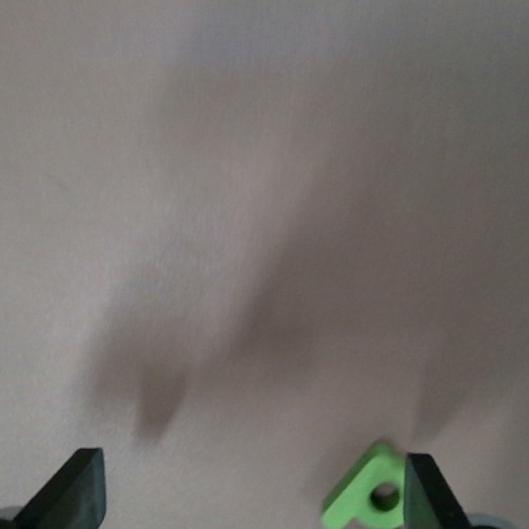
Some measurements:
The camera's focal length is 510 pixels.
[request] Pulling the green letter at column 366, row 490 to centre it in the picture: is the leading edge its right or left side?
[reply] Left.
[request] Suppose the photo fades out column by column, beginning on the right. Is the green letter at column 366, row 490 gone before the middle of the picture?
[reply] Yes.
